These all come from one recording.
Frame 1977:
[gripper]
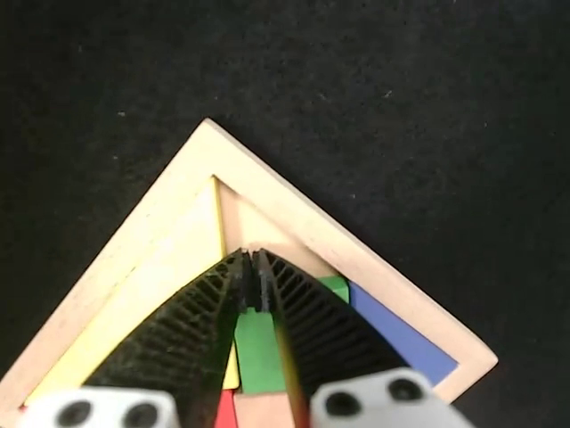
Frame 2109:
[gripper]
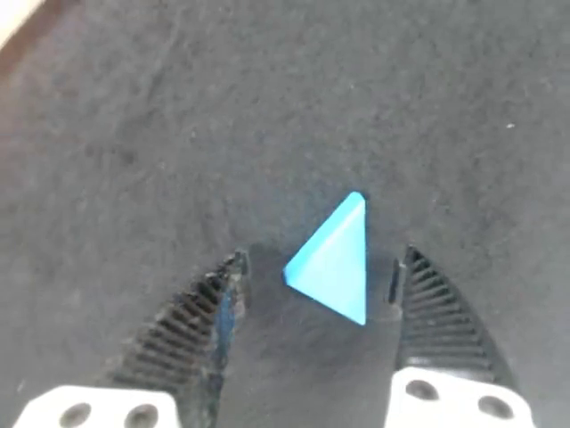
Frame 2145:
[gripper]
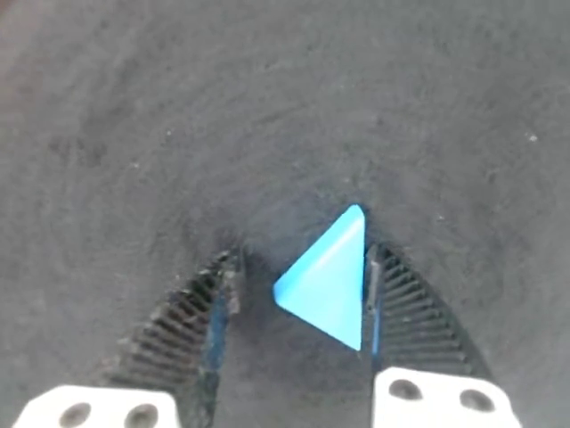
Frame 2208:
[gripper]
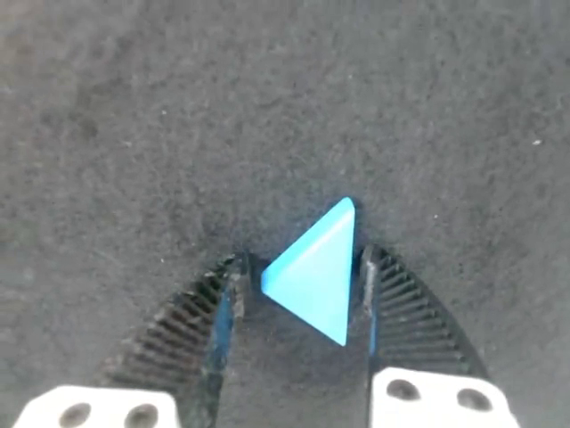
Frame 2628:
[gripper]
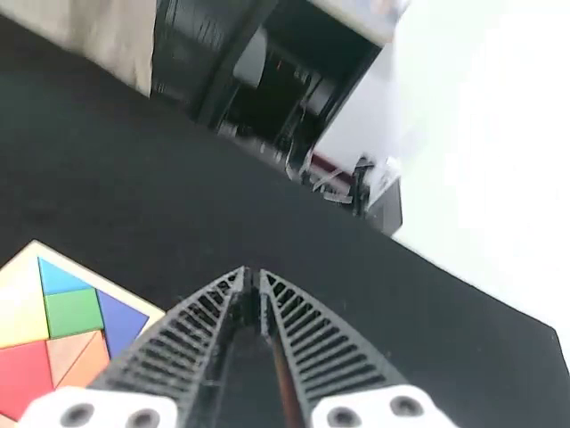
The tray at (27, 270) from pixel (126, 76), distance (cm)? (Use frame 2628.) 43 centimeters
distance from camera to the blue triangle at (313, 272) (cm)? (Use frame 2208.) 12 centimeters
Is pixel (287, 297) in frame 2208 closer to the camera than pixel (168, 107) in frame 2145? Nope
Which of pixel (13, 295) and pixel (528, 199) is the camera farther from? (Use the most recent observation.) Pixel (528, 199)
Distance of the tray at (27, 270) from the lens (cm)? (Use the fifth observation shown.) 31 centimeters
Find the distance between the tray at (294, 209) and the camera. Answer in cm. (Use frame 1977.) 12 centimeters
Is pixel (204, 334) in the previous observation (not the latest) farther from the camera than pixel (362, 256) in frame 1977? Nope
